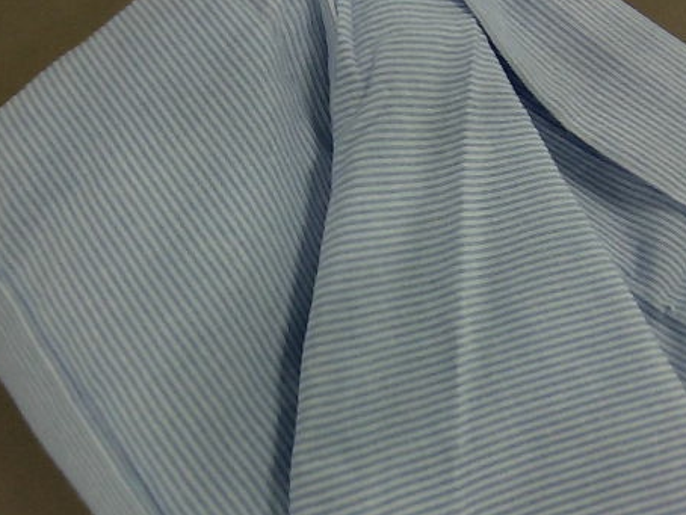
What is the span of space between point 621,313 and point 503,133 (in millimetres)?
68

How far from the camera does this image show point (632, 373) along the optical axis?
7.89 inches

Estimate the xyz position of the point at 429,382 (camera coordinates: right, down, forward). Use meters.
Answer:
(0.024, 0.034, 0.193)

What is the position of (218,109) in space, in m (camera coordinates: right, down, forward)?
(-0.038, -0.045, 0.212)

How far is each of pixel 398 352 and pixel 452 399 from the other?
0.77 inches

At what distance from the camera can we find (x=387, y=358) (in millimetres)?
195

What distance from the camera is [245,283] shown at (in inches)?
7.85

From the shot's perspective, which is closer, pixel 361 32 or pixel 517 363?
pixel 517 363

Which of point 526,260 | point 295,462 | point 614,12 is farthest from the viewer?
point 614,12

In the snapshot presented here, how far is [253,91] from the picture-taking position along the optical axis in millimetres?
213

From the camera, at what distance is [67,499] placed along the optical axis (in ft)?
0.750

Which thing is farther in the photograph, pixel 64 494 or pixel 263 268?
pixel 64 494

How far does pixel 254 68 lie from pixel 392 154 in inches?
1.97

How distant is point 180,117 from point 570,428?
0.145 meters

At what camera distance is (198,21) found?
0.718ft

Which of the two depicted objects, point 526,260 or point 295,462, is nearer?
point 295,462

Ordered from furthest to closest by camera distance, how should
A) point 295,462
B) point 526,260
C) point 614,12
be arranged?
1. point 614,12
2. point 526,260
3. point 295,462

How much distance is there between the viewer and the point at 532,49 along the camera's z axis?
0.856ft

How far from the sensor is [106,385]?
7.53 inches

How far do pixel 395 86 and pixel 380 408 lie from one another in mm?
101

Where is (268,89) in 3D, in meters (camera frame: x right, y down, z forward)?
(-0.023, -0.052, 0.214)

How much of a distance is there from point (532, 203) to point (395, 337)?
0.209 feet

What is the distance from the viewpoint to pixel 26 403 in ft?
0.650
